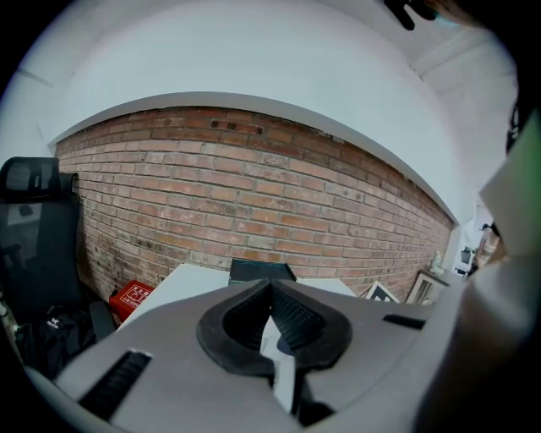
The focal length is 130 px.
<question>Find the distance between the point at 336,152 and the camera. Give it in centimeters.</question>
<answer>53.1 cm.</answer>
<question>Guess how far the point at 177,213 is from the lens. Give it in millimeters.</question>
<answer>484 mm.</answer>
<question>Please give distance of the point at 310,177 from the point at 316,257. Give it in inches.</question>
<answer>14.9 in.</answer>
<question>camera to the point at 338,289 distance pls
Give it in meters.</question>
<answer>0.533 m.</answer>
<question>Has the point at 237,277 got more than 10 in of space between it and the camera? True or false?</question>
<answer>True.</answer>
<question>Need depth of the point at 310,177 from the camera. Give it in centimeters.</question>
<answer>53.2 cm.</answer>
